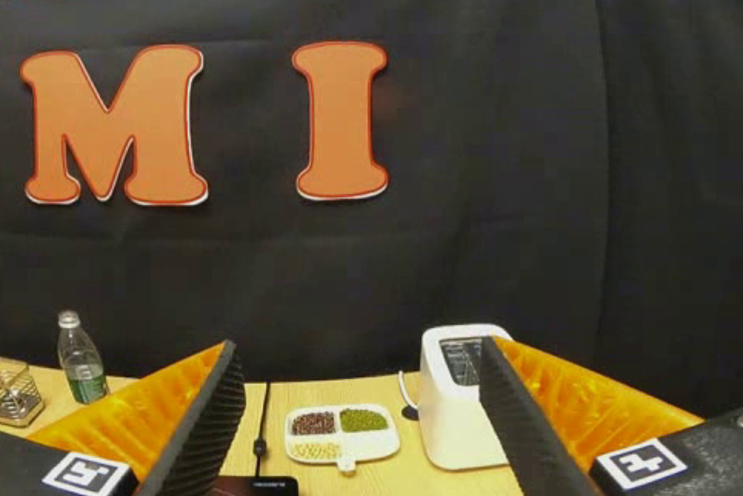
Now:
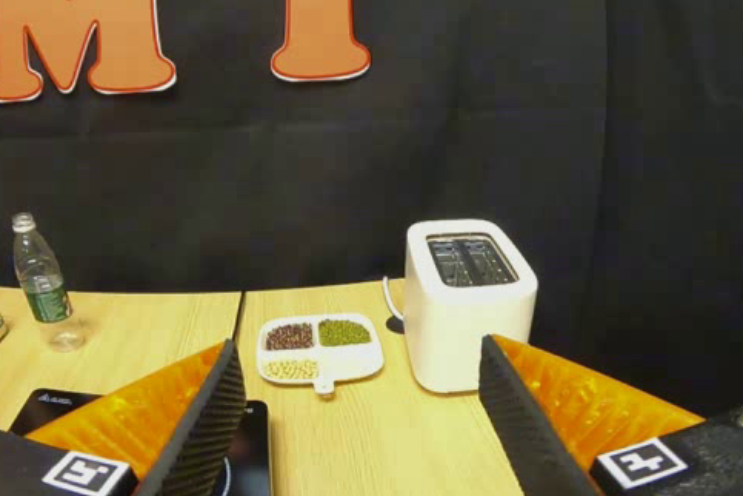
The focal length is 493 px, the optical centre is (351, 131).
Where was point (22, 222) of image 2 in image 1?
[67, 319]
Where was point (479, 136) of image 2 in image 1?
[489, 243]
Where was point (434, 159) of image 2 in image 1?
[448, 269]
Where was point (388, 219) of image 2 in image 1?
[404, 322]
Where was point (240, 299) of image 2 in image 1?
[266, 389]
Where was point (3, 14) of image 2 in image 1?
[42, 120]
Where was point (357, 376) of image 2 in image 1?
[376, 457]
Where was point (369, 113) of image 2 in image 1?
[387, 227]
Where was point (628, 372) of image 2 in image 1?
hidden
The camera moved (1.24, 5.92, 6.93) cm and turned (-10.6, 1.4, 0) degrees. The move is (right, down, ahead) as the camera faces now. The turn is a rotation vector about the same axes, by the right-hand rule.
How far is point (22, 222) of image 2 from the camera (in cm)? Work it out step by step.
Same point in image 1: (67, 319)
Lens distortion: too large to triangulate
Depth ≈ 49.5 cm
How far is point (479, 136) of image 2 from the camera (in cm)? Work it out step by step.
Same point in image 1: (489, 243)
Lens distortion: too large to triangulate
Depth ≈ 79.0 cm
